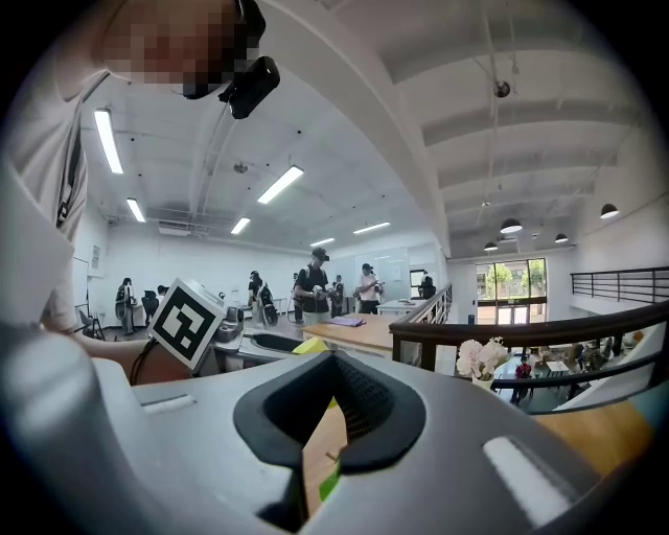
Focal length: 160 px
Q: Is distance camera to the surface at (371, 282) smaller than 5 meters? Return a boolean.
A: True
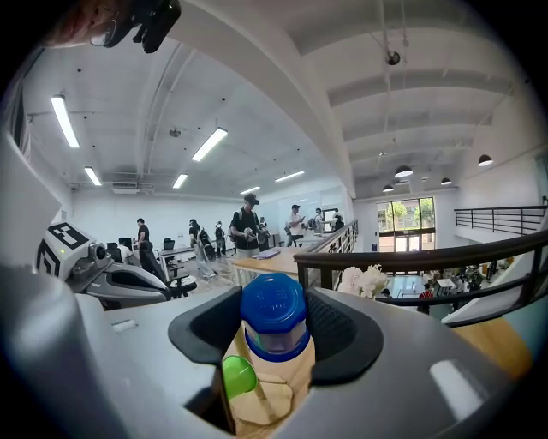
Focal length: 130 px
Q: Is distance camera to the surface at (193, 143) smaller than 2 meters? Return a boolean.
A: False
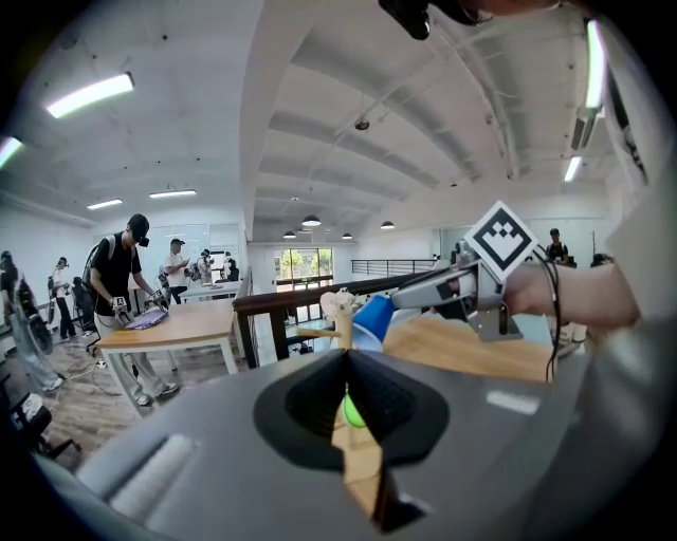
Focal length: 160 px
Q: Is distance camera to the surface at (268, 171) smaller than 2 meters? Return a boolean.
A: False
